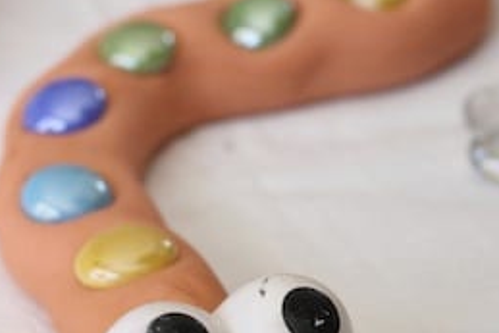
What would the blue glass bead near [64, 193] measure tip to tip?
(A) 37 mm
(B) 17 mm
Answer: B
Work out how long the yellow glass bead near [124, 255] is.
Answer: 18 mm.
